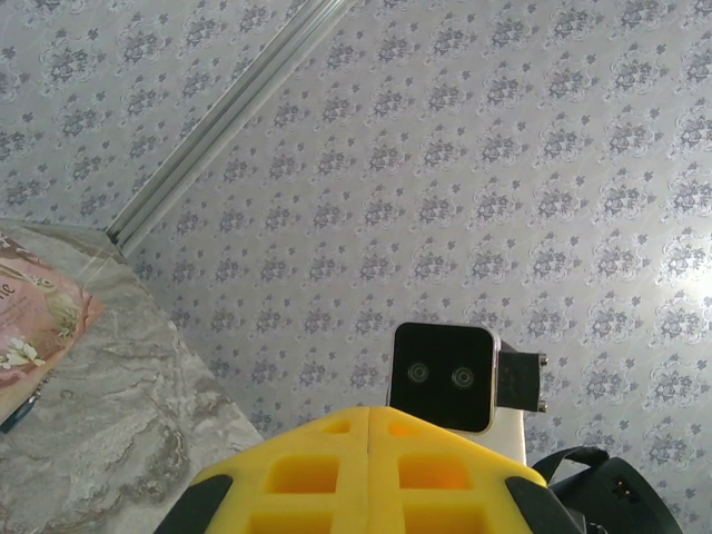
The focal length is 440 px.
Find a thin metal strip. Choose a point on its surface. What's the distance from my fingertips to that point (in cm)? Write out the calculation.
Where the fingertips would meet: pixel (367, 431), depth ≈ 9.3 cm
Thin metal strip: pixel (315, 19), depth ≈ 70.5 cm
Ahead = object depth − fingertip depth = 70.5 − 9.3 = 61.2 cm
Right of the fingertips ≈ -7.6 cm
Down from the fingertips ≈ -43.9 cm
Distance = √(ahead² + right² + down²) = √(61.2² + (-7.6)² + (-43.9)²) = 75.7 cm
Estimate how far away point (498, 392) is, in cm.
16.7
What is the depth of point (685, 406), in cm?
59.2
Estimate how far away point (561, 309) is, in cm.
63.1
